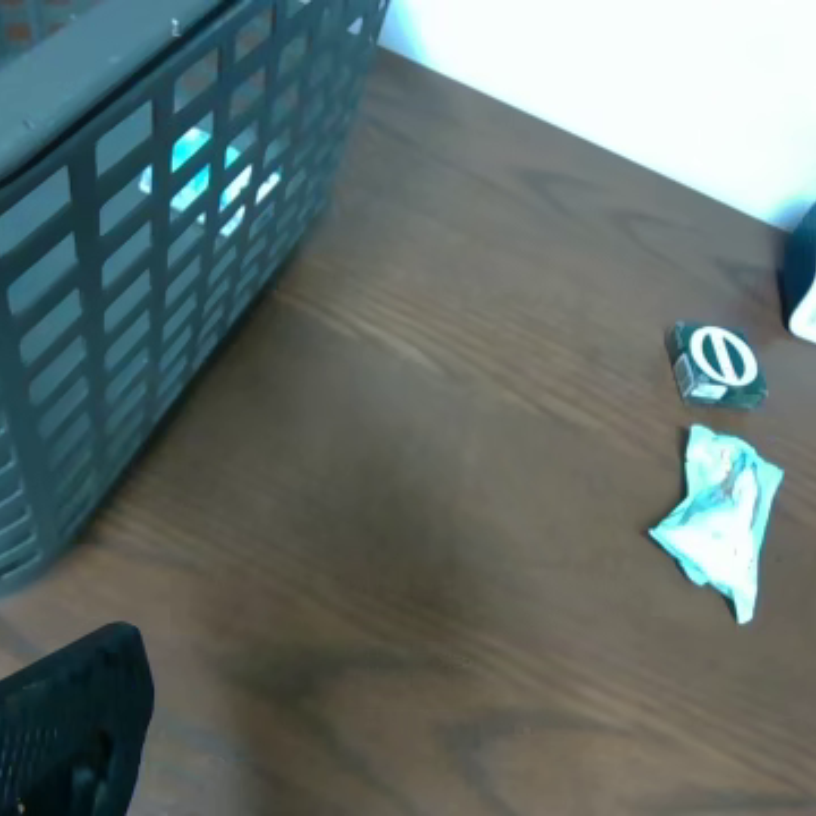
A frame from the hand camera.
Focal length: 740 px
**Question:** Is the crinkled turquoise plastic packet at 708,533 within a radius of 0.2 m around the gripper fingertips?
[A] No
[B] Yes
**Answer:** A

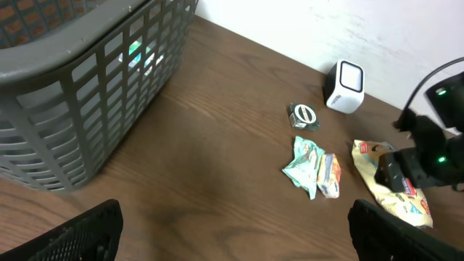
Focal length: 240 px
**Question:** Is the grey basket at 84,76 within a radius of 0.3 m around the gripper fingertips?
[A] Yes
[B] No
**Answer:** A

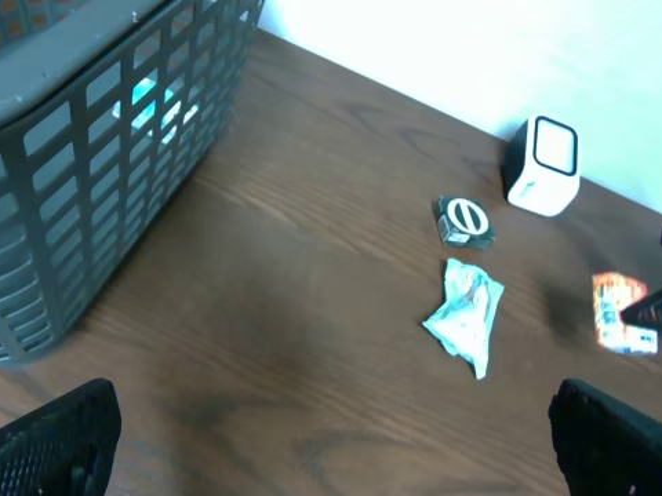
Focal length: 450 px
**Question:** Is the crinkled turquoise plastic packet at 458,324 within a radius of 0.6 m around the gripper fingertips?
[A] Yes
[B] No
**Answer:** A

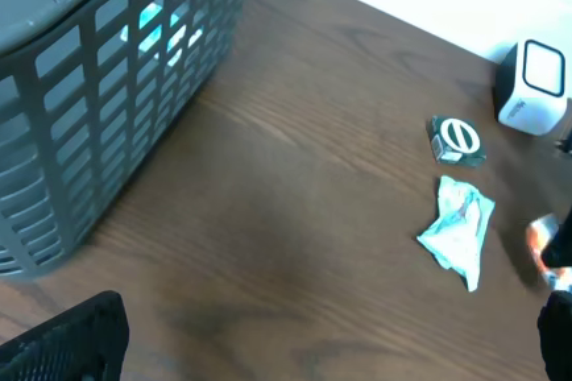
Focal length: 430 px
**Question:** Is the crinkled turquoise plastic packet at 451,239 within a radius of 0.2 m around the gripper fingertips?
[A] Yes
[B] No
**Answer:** B

